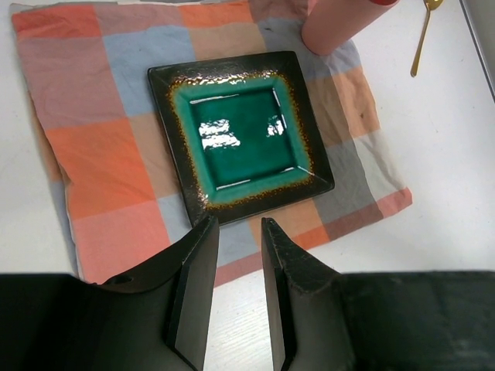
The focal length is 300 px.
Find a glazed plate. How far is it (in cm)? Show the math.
Location: (237, 117)
Edge pixels: (220, 59), (264, 211)
Span in the image = √((264 - 220)² + (211 - 59)²) = 158 px
Actual span ≈ 20.8 cm
Depth = focal length × actual span / span in the image = 300 × 20.8 / 158 = 39.5 cm
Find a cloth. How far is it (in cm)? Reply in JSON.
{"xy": [87, 53], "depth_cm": 35.1}
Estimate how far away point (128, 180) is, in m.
0.351
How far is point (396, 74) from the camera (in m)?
0.520
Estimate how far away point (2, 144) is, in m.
0.323
